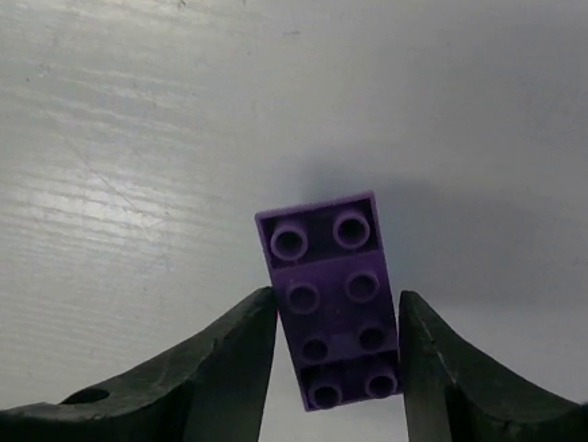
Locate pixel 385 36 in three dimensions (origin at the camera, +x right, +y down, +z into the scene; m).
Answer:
(0.027, -0.054, 0.154)

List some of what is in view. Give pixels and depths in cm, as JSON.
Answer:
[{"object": "oblong purple brick", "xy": [320, 246], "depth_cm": 14.0}]

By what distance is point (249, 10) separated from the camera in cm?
15.3

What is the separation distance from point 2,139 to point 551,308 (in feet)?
0.621

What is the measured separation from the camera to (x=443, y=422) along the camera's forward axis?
6.8 centimetres

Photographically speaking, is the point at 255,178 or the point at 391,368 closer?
the point at 391,368

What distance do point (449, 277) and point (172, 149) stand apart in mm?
100

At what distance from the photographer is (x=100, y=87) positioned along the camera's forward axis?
161 mm

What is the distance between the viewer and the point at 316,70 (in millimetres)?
158

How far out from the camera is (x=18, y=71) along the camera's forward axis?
161 millimetres

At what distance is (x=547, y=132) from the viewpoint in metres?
0.161

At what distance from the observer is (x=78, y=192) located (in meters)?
0.172

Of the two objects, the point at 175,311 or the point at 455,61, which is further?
the point at 175,311

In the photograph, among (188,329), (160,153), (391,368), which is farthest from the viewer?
(188,329)

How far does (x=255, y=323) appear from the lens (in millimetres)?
124

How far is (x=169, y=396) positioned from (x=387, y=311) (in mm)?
78

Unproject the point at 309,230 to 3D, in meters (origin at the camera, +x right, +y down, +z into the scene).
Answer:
(0.004, 0.003, 0.139)

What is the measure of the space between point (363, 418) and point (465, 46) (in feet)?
0.453
